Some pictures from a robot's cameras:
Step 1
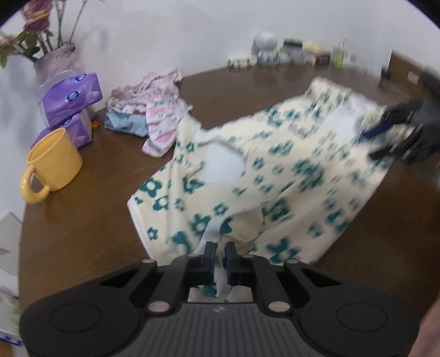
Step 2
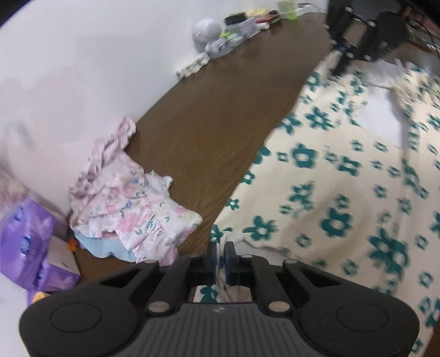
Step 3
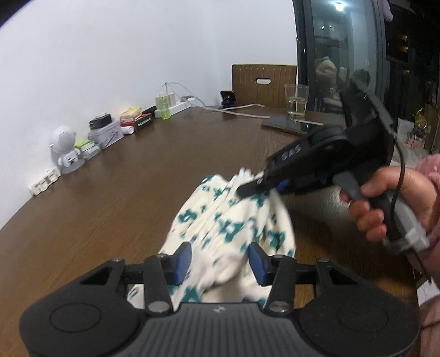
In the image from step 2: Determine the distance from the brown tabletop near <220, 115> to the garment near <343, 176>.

22.7 centimeters

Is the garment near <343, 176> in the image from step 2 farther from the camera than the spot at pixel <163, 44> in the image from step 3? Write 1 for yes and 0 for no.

0

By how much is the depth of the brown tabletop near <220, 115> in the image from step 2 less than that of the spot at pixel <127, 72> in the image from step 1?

15.0 centimeters

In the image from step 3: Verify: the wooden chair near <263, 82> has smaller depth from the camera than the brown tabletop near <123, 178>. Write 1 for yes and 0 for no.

0

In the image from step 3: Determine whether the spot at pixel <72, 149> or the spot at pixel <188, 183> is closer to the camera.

the spot at pixel <188, 183>

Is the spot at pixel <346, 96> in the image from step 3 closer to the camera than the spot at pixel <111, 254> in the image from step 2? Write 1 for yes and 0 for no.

1

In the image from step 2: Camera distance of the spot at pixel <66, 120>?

34.6 centimeters

